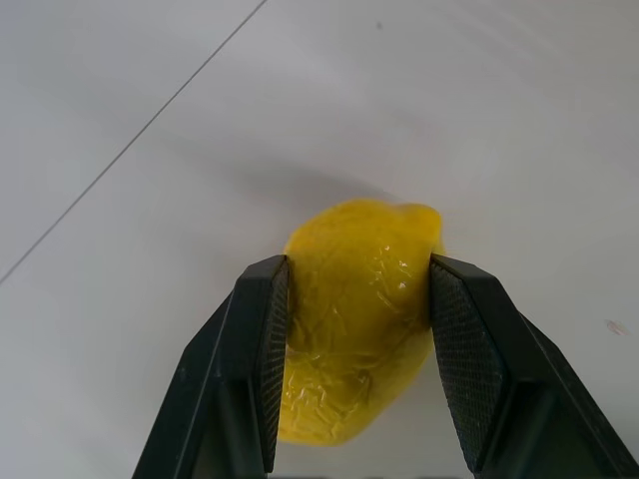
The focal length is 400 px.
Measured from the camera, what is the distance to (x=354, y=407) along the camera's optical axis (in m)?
0.09

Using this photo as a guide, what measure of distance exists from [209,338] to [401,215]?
2.14 inches

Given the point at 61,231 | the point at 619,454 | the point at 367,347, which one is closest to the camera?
the point at 619,454

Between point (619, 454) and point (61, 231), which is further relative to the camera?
point (61, 231)

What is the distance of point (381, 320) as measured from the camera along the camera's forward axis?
0.285 ft

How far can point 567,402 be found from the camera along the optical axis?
0.194 feet

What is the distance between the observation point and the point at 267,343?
2.69 inches

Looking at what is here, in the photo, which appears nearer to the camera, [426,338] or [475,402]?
[475,402]

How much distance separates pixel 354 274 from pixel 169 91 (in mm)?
127

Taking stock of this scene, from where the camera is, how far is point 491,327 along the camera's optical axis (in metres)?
0.07

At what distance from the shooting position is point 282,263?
0.09m

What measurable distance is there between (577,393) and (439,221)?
0.05 meters

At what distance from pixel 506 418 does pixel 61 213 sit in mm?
173

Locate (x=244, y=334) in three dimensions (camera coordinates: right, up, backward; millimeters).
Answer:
(-13, -16, -67)

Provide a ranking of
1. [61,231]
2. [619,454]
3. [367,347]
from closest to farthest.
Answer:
[619,454]
[367,347]
[61,231]

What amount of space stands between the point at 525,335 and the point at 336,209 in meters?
0.05

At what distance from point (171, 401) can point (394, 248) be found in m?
0.06

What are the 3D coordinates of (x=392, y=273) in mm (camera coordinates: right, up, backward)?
(16, -8, -88)

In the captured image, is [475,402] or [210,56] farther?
[210,56]

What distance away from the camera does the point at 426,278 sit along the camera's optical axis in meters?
0.09

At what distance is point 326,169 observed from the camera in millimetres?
145

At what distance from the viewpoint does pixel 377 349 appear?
8.8cm

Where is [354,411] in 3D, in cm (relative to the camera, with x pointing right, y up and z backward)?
(0.8, -4.0, -9.1)
